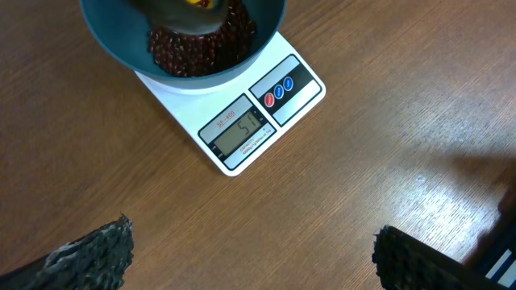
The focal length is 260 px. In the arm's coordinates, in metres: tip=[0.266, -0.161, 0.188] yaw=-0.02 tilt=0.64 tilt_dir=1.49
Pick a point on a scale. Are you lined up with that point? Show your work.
Scale: pixel (235, 118)
Where the gripper would land if lowered vertically: (248, 208)
Offset right in the picture ≈ -0.016 m
Offset up in the picture ≈ 0.097 m
Picture right, in the arm's axes = (cos(yaw), sin(yaw)) = (cos(-0.02), sin(-0.02)) = (1.000, -0.020)
Picture up, in the arm's axes = (-sin(yaw), cos(yaw)) = (0.020, 1.000)
Move = offset right × picture right + offset up × picture up = -0.016 × (1.000, -0.020) + 0.097 × (0.020, 1.000) = (-0.014, 0.097) m
New position = tip + move = (0.266, -0.161) + (-0.014, 0.097) = (0.252, -0.064) m
Length of the move = √((-0.014)² + 0.097²) = 0.098 m
Lined up (within 0.02 m)? 0.098 ≥ 0.02, so no
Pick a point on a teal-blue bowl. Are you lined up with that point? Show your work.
Teal-blue bowl: pixel (117, 23)
Where the gripper would land if lowered vertically: (248, 208)
Offset right in the picture ≈ -0.126 m
Offset up in the picture ≈ 0.170 m
Picture right, in the arm's axes = (cos(yaw), sin(yaw)) = (cos(-0.02), sin(-0.02)) = (1.000, -0.020)
Picture up, in the arm's axes = (-sin(yaw), cos(yaw)) = (0.020, 1.000)
Move = offset right × picture right + offset up × picture up = -0.126 × (1.000, -0.020) + 0.170 × (0.020, 1.000) = (-0.123, 0.173) m
New position = tip + move = (0.266, -0.161) + (-0.123, 0.173) = (0.143, 0.012) m
Length of the move = √((-0.123)² + 0.173²) = 0.212 m
Lined up (within 0.02 m)? 0.212 ≥ 0.02, so no
